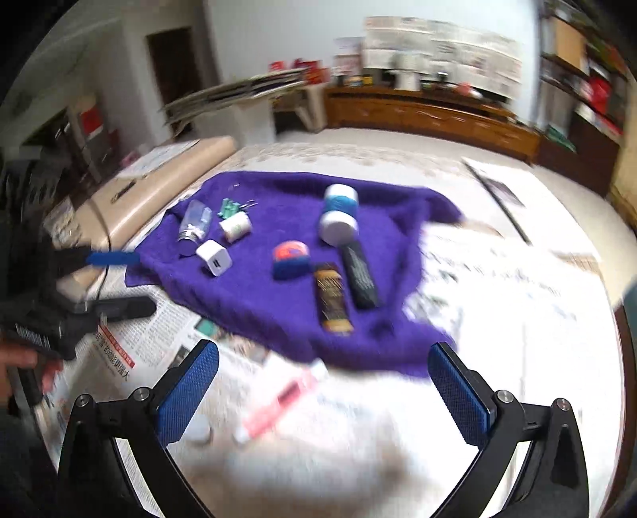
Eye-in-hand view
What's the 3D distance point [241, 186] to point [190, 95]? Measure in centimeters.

141.9 cm.

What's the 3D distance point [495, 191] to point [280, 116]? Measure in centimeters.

225.8 cm.

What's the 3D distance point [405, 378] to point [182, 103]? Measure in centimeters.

182.6 cm.

